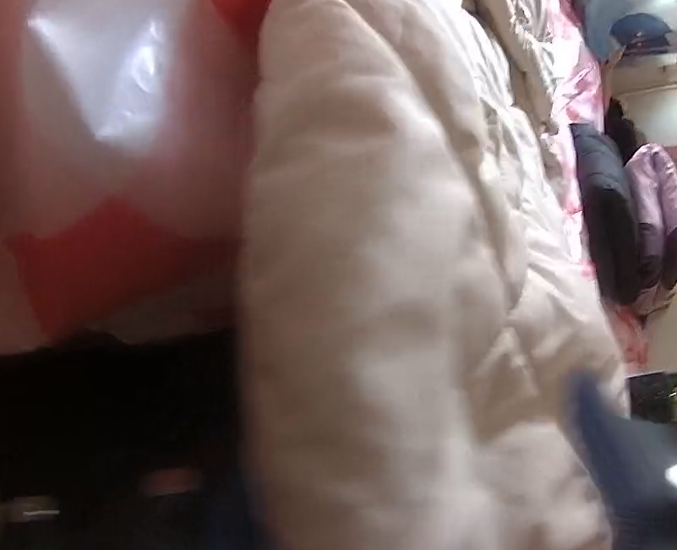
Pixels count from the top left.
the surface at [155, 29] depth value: 3.4 in
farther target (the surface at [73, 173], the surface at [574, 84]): The surface at [574, 84]
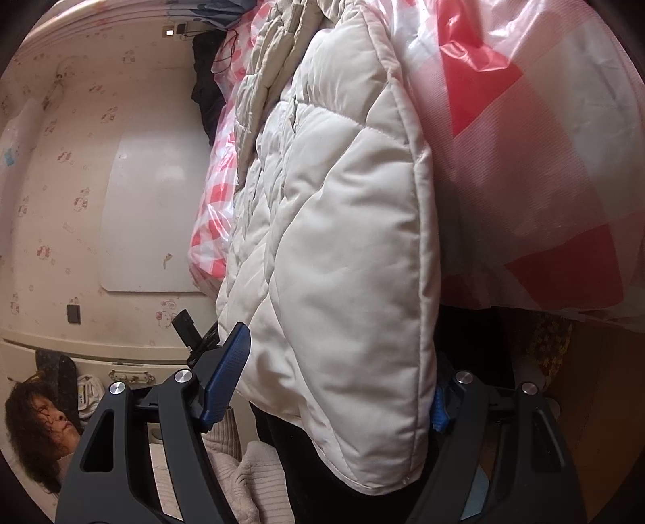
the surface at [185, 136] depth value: 39.8 in
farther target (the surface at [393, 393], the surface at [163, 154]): The surface at [163, 154]
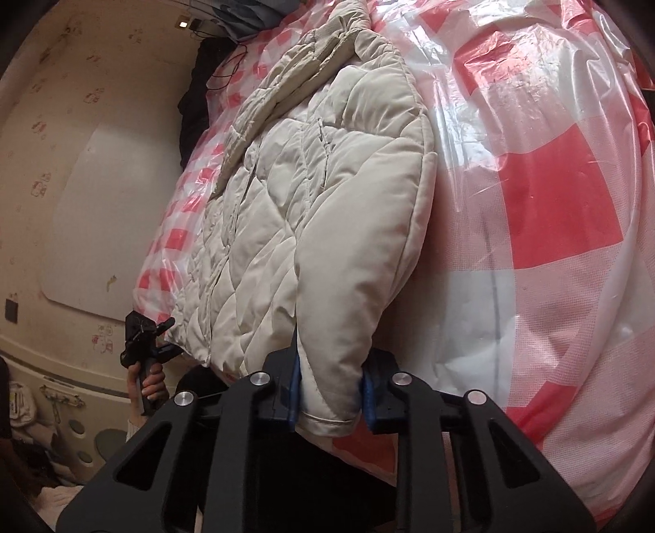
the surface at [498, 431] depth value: 2.0 in
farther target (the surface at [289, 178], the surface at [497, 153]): The surface at [289, 178]
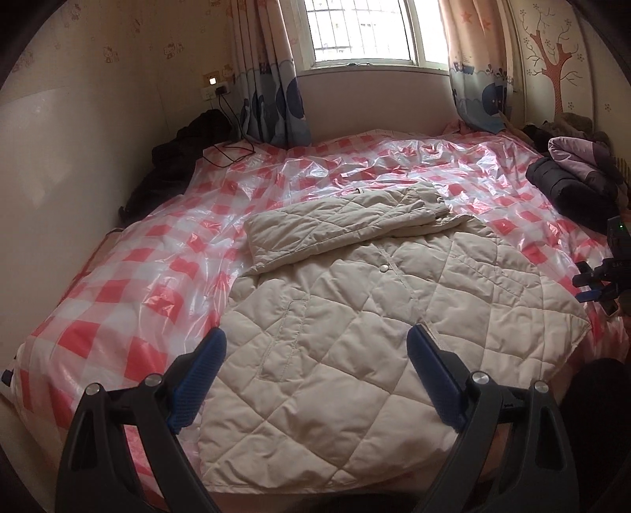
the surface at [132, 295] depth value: 11.2 in
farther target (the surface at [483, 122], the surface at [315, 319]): The surface at [483, 122]
